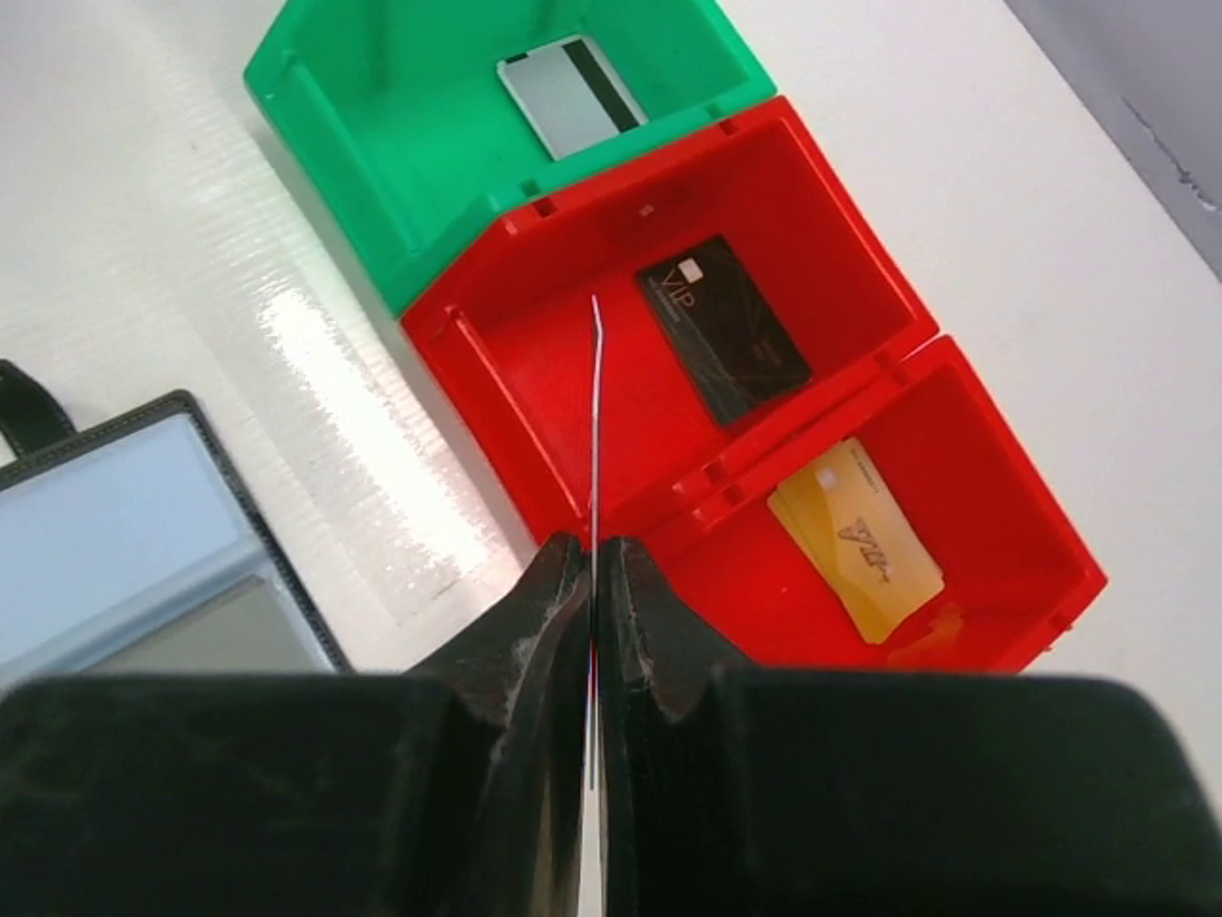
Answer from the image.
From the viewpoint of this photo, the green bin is 33.9 cm away.
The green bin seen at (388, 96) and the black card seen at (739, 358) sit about 20.2 cm from each other.
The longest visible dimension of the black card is 8.1 cm.
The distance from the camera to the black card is 35.8 cm.
